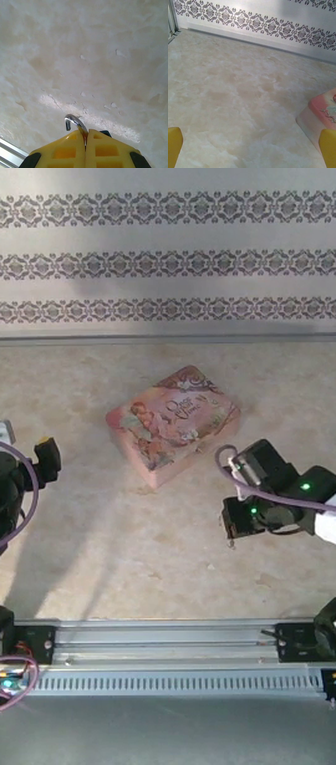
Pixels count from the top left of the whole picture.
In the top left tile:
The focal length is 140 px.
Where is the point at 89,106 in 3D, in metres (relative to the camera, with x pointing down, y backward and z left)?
(0.034, -0.207, -0.008)

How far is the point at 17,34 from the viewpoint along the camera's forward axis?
0.228 meters

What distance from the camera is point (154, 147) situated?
18.7 cm

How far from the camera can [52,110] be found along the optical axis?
8.90 inches

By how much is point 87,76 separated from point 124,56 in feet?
0.187

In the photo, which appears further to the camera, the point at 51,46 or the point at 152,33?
the point at 51,46

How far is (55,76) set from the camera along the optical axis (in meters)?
0.218

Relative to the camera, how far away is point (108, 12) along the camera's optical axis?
0.604ft

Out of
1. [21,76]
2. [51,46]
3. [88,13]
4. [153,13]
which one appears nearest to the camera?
[153,13]

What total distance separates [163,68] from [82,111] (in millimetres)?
127

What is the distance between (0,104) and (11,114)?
29 millimetres

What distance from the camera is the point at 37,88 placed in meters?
0.229

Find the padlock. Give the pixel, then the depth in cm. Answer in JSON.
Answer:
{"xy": [75, 119], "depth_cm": 9.1}

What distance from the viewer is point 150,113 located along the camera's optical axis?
184mm

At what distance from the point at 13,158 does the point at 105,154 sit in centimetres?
26.6

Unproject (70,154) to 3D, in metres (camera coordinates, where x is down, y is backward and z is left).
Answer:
(0.037, -0.071, 0.007)

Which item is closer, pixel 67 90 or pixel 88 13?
pixel 88 13

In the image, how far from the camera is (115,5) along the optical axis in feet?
0.593

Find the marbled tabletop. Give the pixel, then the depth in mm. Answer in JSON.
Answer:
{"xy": [111, 52], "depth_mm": 189}
